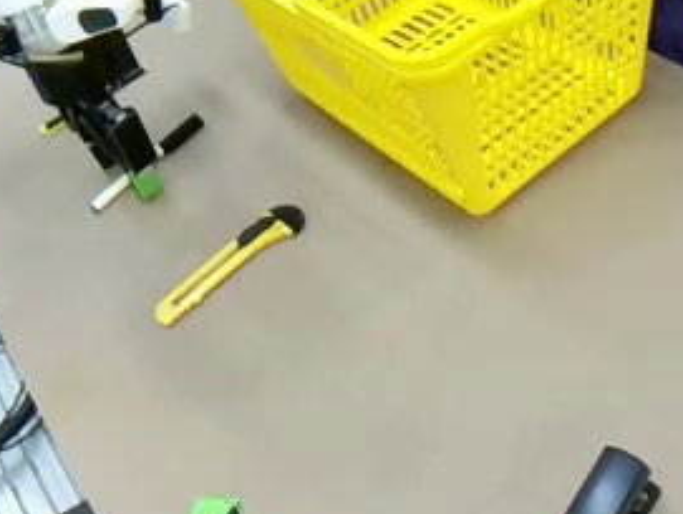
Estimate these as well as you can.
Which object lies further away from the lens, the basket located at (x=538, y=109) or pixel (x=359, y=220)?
That would be pixel (x=359, y=220).
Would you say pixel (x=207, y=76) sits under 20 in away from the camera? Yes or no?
no
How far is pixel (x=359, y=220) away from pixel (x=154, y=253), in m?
They're about 0.19 m apart.
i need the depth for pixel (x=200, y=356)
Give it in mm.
Close to 698 mm.
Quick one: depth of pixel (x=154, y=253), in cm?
Somewhere near 79 cm.
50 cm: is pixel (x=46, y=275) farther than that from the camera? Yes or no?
yes
